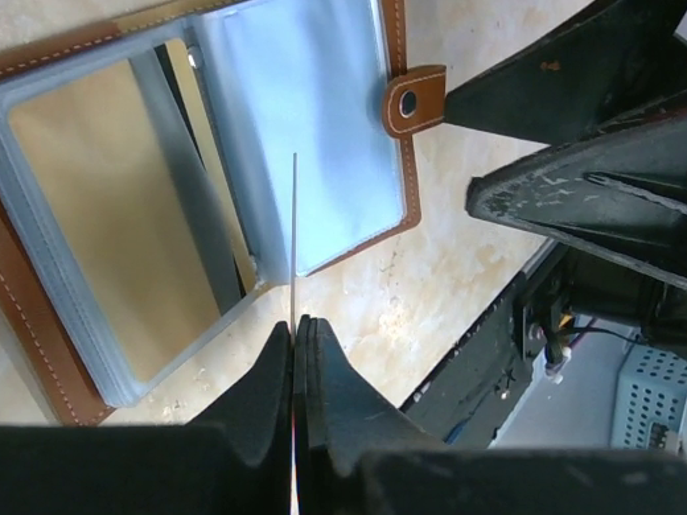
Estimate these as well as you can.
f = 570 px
Input: Would the spot at [149, 362] be farther from the viewpoint than the spot at [403, 137]?
a. No
b. Yes
Output: a
Input: How far back from the lens is the spot at [291, 148]?
a. 0.094m
b. 0.189m
c. 0.379m
Output: b
Input: How far into the scene is the spot at [669, 222], counting from the camera?
a. 0.344m
b. 0.106m
c. 0.191m
Output: c
